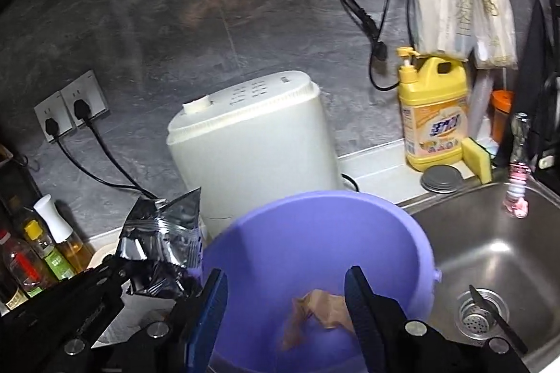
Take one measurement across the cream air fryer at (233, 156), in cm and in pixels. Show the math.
Physical span ≈ 18.3 cm
Edges: (181, 176), (326, 122)
Apparent span = √((326 - 181)² + (176 - 122)²) = 155 px
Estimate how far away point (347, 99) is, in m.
0.528
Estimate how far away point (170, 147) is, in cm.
32.7
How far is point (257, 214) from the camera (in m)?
0.289
